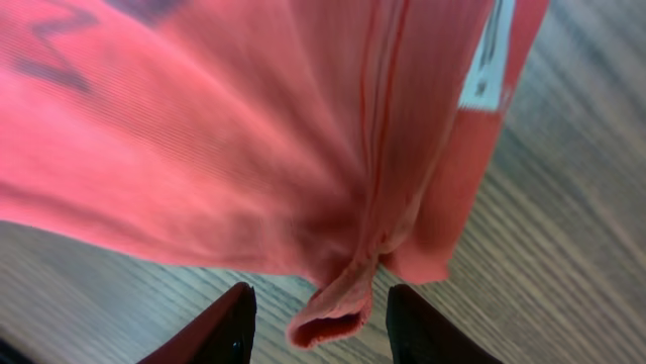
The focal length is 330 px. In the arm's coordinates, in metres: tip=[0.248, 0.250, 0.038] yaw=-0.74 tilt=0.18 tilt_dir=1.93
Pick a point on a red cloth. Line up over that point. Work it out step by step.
Red cloth: pixel (236, 135)
Spot straight below the gripper: (337, 228)
Offset right in the image ≈ -0.041 m
Offset up in the image ≈ 0.037 m
Image right, in the arm's axes = (cos(yaw), sin(yaw)) = (cos(-0.74), sin(-0.74)) = (0.738, -0.674)
Image up, in the arm's axes = (-sin(yaw), cos(yaw)) = (0.674, 0.738)
Move = offset right × image right + offset up × image up = -0.041 × (0.738, -0.674) + 0.037 × (0.674, 0.738) = (-0.005, 0.055) m
New position = tip + move = (0.248, 0.250) + (-0.005, 0.055) = (0.243, 0.305) m
Length of the move = √((-0.005)² + 0.055²) = 0.055 m
Lined up before moving (within 0.02 m)? 0.055 ≥ 0.02, so no
